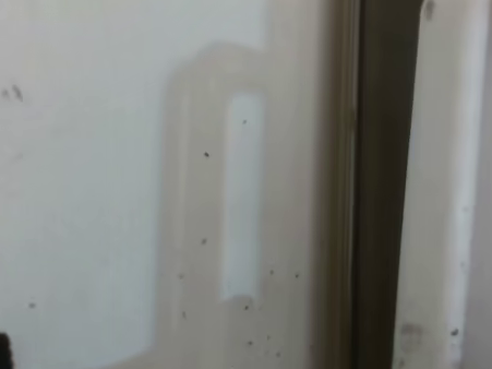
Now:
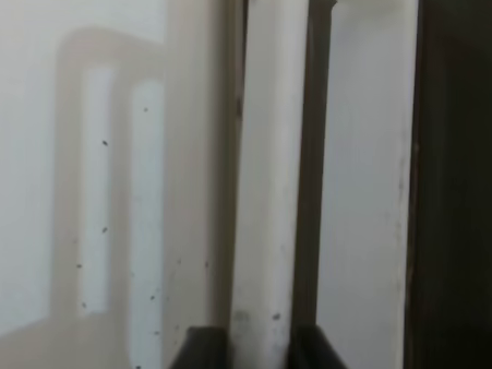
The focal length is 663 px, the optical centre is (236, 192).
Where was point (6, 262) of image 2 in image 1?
[114, 271]
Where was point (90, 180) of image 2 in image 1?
[192, 191]
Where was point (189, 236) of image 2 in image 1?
[282, 247]
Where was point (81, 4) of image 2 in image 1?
[188, 17]
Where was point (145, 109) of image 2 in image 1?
[244, 120]
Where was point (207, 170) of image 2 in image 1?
[301, 181]
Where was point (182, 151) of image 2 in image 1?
[278, 162]
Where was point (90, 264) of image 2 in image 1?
[190, 274]
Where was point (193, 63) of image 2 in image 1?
[291, 74]
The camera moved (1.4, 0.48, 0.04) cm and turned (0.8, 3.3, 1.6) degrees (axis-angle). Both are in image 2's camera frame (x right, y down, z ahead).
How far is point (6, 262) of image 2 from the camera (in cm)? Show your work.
Match in image 1: (114, 271)
Lens distortion: small
Without the rotation = (114, 271) rotated by (-0.8, -3.3, -1.6) degrees = (76, 285)
Disparity in x = 76 − 6 = 70 px
Pixels from centre = 76 − 236 = -160 px
Depth = (focal length × move right − pixels from centre × move ahead) / disparity = (663 × 1.4 − (-160) × 0.04) / 70 = (928.2 − (-6.4)) / 70 = 934.6 / 70 = 13.4 cm
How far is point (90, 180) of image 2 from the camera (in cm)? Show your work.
Match in image 1: (192, 191)
Lens distortion: small
Without the rotation = (192, 191) rotated by (-0.8, -3.3, -1.6) degrees = (154, 202)
Disparity in x = 154 − 90 = 64 px
Pixels from centre = 154 − 236 = -82 px
Depth = (focal length × move right − pixels from centre × move ahead) / disparity = (663 × 1.4 − (-82) × 0.04) / 64 = (928.2 − (-3.28)) / 64 = 931.48 / 64 = 14.6 cm
